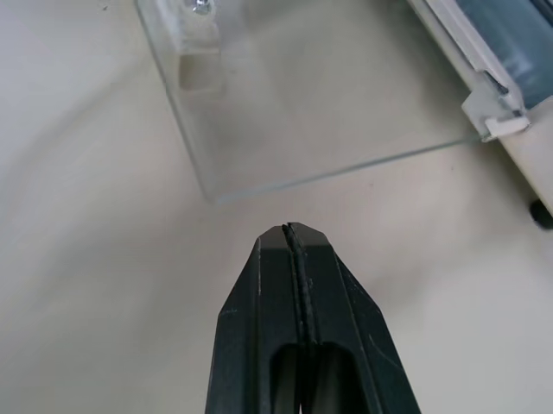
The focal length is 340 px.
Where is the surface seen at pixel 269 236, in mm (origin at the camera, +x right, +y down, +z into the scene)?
(-1, 7, 84)

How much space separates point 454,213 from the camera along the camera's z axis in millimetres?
157

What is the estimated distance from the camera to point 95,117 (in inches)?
5.36

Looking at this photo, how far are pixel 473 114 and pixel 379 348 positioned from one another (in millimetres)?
140

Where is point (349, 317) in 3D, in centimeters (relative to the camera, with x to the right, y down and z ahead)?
(1.4, 2.0, 6.1)

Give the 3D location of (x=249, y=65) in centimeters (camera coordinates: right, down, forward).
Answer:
(-1.1, -6.7, 16.1)

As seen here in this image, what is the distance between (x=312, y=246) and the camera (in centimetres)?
7.5

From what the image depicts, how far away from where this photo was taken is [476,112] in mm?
155

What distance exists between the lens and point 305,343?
58 millimetres

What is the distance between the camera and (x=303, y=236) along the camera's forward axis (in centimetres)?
8.0

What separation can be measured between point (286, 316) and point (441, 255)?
0.360 ft

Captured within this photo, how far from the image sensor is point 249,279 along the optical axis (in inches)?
2.75

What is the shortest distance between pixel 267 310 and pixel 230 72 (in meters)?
0.125

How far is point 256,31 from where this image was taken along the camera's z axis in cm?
17.1

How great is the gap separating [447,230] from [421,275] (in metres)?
0.028

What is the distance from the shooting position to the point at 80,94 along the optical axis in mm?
138
